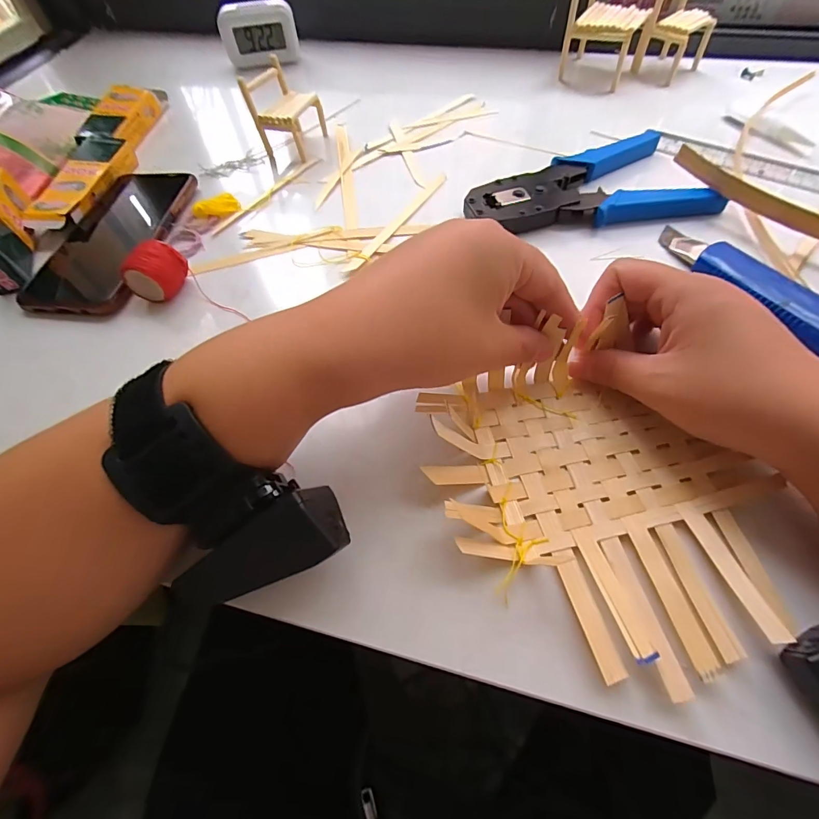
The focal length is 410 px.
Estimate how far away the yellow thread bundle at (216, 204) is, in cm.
34.6
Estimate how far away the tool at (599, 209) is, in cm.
33.5
